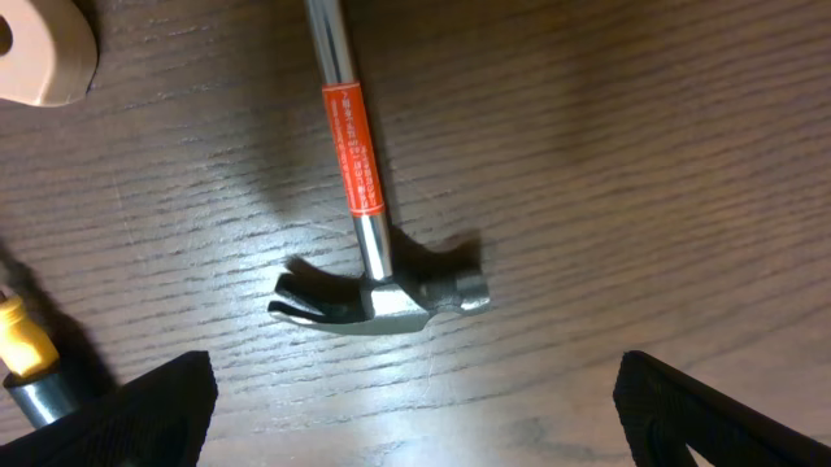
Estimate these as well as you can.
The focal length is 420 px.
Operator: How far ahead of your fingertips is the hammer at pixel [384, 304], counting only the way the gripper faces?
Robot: 36 mm.
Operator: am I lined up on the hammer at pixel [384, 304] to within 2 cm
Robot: Yes
